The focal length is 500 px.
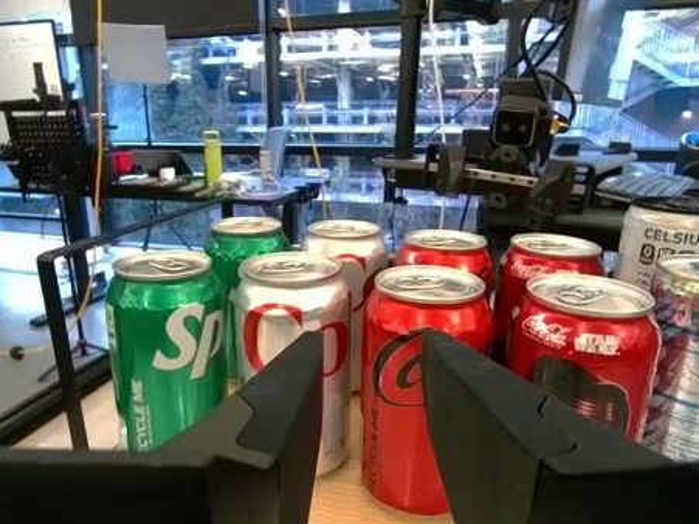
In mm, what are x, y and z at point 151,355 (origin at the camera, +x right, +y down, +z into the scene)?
(-103, 49, 253)

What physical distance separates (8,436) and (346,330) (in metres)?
0.278

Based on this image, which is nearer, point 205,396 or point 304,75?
point 205,396

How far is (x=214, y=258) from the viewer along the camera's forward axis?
13.93 inches

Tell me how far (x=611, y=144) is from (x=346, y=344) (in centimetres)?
143.4

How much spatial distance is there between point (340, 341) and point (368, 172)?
319.6 centimetres

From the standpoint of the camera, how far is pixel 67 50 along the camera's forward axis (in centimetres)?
353.9

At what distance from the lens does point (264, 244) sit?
355mm

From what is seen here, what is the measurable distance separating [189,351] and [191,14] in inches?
138.77

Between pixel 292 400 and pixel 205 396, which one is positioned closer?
pixel 292 400

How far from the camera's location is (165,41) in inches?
124.98

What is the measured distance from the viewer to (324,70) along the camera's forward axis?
10.759ft

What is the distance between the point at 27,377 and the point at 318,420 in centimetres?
253.3

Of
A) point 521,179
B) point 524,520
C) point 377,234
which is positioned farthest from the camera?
point 521,179

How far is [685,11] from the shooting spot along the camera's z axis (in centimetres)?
305.2

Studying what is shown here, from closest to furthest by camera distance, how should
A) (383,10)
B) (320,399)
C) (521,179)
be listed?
(320,399)
(521,179)
(383,10)

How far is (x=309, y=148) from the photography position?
340.5 centimetres

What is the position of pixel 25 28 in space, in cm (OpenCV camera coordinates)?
(-234.7, -169.2, 347.2)

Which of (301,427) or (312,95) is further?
(312,95)

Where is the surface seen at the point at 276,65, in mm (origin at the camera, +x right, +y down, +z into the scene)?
(-479, -1275, 3257)

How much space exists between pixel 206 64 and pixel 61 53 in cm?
114.5

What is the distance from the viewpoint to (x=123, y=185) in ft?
7.414

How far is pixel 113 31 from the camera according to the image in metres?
3.012
